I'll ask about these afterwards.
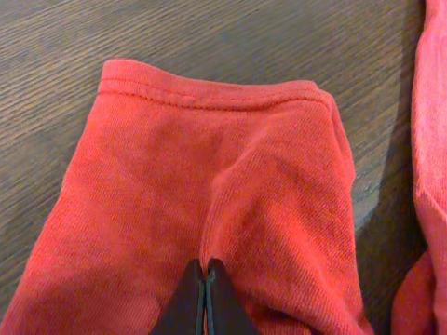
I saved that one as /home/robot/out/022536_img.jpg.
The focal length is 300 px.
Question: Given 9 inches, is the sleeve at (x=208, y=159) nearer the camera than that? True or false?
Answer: true

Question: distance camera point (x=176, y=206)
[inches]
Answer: 4.3

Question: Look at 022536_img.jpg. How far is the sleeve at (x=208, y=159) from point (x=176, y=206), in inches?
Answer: 0.8

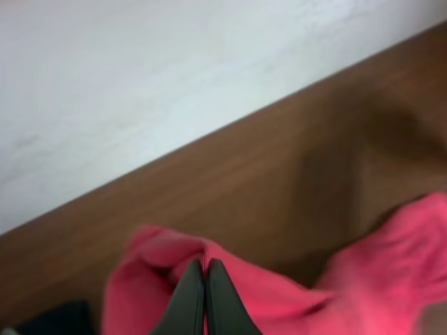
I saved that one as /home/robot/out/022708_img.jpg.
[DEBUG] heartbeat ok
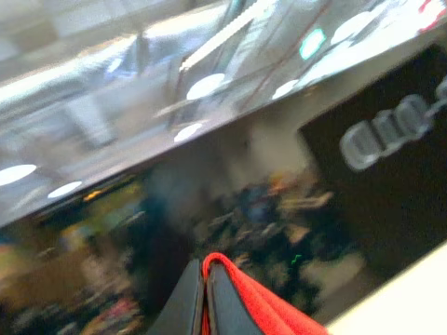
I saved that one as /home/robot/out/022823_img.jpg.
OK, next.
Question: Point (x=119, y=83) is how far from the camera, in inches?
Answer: 23.4

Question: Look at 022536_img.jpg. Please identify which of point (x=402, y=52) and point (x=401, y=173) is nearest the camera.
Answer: point (x=401, y=173)

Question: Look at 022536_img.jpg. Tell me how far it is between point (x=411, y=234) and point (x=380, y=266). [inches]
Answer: 0.8

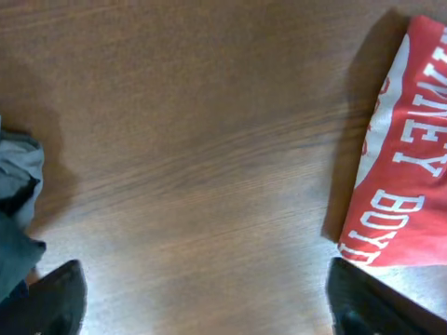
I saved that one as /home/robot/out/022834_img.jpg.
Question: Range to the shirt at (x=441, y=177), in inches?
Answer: 11.2

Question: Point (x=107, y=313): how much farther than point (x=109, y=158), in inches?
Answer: 2.2

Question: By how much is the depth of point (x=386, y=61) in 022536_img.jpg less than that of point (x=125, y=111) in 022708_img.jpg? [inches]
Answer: 13.9

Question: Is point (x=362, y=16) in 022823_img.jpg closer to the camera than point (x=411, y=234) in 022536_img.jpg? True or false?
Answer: false

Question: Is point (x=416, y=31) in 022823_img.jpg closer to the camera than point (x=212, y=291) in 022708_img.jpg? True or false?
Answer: false

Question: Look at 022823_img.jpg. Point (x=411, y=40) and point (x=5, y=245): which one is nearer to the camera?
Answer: point (x=5, y=245)

